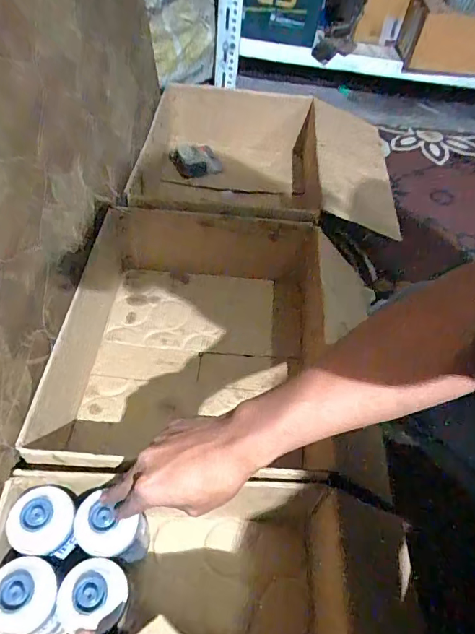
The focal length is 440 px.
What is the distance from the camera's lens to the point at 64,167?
602mm

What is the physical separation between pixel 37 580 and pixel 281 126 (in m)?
0.913

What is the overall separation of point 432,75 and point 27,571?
1.285 meters

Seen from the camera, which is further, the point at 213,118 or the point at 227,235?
the point at 213,118

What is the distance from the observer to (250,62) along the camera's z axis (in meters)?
1.162

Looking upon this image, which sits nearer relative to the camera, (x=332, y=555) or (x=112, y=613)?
(x=112, y=613)

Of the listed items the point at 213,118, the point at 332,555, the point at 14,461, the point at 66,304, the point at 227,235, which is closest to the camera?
the point at 14,461

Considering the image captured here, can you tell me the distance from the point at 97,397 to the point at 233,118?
2.189 ft

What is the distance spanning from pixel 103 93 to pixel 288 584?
784 mm

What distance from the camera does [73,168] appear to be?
630 millimetres

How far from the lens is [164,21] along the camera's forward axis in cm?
106.9

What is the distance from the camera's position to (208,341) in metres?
0.739

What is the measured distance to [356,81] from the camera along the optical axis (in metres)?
1.181

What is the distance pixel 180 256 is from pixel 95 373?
0.254 m

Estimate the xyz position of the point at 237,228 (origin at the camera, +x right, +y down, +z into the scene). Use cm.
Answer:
(-0.1, -14.4, 72.1)

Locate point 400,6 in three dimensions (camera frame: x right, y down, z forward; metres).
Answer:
(0.437, -0.832, 1.185)

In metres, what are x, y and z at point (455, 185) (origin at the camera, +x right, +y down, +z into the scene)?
(0.528, -0.318, 1.070)

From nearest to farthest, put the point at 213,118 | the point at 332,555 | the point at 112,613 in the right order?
the point at 112,613 < the point at 332,555 < the point at 213,118

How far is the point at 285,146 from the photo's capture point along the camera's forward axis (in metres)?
0.997

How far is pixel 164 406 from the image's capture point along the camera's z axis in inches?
26.06

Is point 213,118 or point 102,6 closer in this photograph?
point 102,6

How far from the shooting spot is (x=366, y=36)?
126.9 cm

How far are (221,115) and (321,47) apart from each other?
369 millimetres
